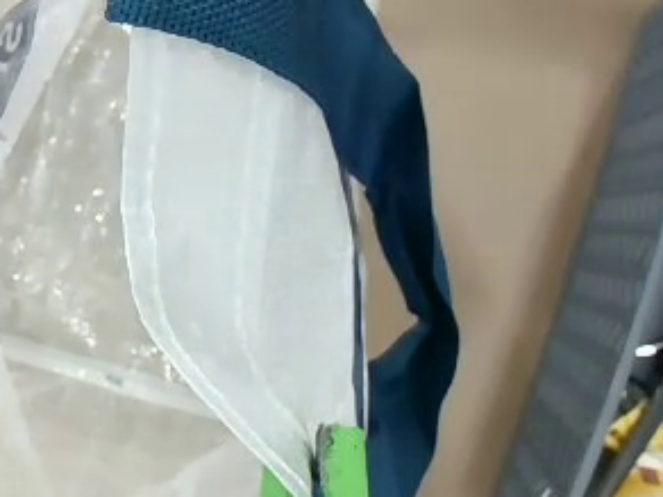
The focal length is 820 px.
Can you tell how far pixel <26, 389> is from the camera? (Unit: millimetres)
374
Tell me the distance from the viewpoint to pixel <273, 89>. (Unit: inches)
4.8
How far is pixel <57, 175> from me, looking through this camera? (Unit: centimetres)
37.8
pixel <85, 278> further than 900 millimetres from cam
No.
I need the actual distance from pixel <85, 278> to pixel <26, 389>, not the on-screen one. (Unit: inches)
2.5
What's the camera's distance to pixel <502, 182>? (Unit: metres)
0.406
